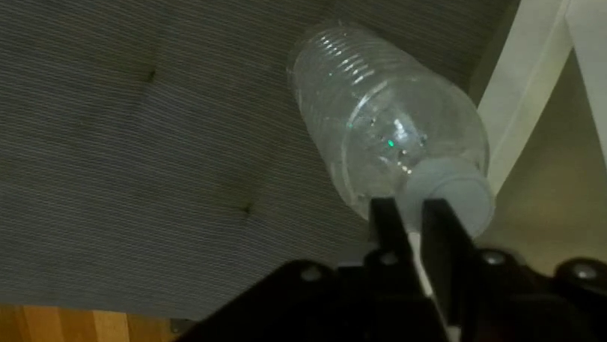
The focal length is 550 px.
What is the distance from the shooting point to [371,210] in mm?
162

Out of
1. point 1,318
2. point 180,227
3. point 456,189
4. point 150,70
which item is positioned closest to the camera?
point 456,189

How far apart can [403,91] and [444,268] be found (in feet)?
0.27

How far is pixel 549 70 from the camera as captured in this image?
29.8cm

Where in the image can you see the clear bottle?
(378, 97)

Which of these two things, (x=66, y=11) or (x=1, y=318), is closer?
(x=66, y=11)

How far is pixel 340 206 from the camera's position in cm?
40.8

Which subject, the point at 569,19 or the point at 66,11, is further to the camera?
the point at 66,11

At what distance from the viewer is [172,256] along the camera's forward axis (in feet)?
1.32

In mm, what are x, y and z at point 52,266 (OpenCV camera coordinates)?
(-175, 67, 387)

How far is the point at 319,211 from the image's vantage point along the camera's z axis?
407 mm

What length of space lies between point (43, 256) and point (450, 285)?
1.074 ft

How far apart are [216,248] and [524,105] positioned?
233mm

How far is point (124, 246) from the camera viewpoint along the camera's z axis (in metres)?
0.39

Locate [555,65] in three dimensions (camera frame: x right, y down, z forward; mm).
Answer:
(138, -57, 297)

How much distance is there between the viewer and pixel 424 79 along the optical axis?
208 mm

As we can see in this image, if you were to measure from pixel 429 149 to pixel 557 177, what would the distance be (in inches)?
21.08

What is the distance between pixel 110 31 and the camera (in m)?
0.32
